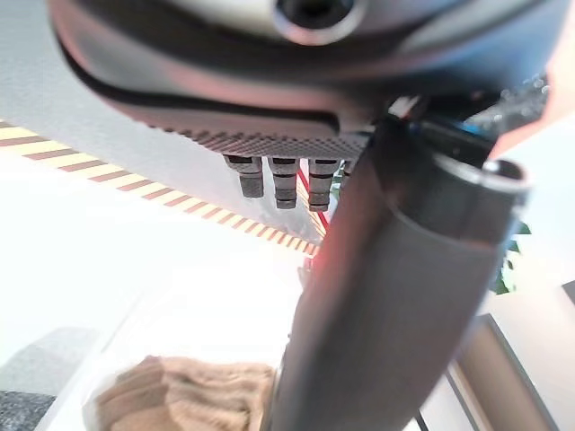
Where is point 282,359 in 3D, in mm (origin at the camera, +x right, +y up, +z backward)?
(-5, -38, -76)

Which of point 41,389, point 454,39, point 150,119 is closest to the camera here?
point 454,39

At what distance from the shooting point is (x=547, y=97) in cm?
5.0

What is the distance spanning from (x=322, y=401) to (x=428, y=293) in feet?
0.122

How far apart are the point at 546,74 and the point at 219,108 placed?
5.8 cm

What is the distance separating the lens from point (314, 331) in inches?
2.50

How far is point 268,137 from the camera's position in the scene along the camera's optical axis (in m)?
0.068

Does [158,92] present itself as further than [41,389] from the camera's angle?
No

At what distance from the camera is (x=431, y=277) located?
0.052 meters

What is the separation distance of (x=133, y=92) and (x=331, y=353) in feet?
0.228

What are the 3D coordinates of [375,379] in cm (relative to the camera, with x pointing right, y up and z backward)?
(1.7, -3.4, -6.0)

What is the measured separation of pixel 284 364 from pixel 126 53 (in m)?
0.078

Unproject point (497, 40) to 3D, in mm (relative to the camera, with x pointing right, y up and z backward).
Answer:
(29, 27, -39)

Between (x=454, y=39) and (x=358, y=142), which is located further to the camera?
(x=358, y=142)

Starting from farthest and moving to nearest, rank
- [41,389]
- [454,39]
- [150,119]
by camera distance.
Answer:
1. [41,389]
2. [150,119]
3. [454,39]

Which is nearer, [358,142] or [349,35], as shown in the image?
[349,35]

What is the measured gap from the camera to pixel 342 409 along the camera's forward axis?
0.211 ft

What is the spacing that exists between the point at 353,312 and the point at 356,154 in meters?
0.040

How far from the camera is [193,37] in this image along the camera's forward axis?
45 mm

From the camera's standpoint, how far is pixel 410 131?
0.051 metres

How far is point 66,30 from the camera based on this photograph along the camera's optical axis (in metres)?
0.048

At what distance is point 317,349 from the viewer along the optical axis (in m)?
0.063

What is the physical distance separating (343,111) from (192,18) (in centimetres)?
2.9
